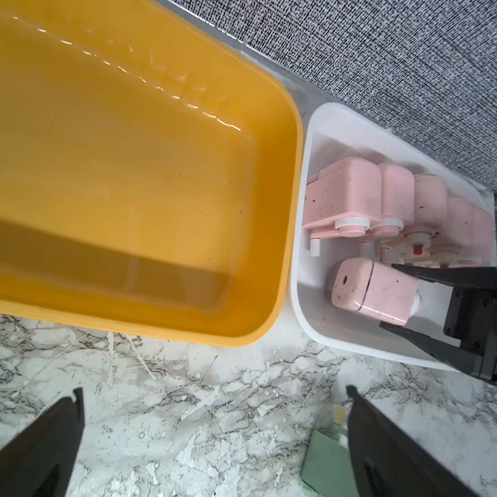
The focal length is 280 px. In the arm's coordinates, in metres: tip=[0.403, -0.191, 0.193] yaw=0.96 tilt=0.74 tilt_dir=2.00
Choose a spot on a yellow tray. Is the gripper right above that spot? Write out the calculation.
Yellow tray: pixel (51, 164)
Where the gripper would land: (125, 340)
Offset right in the image ≈ -0.071 m
Offset up in the image ≈ 0.147 m
Image right, in the arm's axes = (cos(yaw), sin(yaw)) = (cos(0.96), sin(0.96)) = (0.574, 0.819)
Image up, in the arm's axes = (-sin(yaw), cos(yaw)) = (-0.819, 0.574)
Move = offset right × image right + offset up × image up = -0.071 × (0.574, 0.819) + 0.147 × (-0.819, 0.574) = (-0.161, 0.026) m
Target = tip + move = (0.403, -0.191) + (-0.161, 0.026) = (0.242, -0.165) m
Length of the move = √((-0.161)² + 0.026²) = 0.163 m
Lined up (within 0.02 m)? 0.163 ≥ 0.02, so no
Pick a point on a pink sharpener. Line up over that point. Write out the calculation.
Pink sharpener: pixel (374, 290)
Where the gripper would land: (125, 340)
Offset right in the image ≈ 0.246 m
Offset up in the image ≈ 0.043 m
Image right, in the arm's axes = (cos(yaw), sin(yaw)) = (cos(0.96), sin(0.96)) = (0.574, 0.819)
Image up, in the arm's axes = (-sin(yaw), cos(yaw)) = (-0.819, 0.574)
Move = offset right × image right + offset up × image up = 0.246 × (0.574, 0.819) + 0.043 × (-0.819, 0.574) = (0.106, 0.226) m
Target = tip + move = (0.403, -0.191) + (0.106, 0.226) = (0.509, 0.035) m
Length of the move = √(0.106² + 0.226²) = 0.250 m
Lined up before moving (within 0.02 m)? 0.250 ≥ 0.02, so no
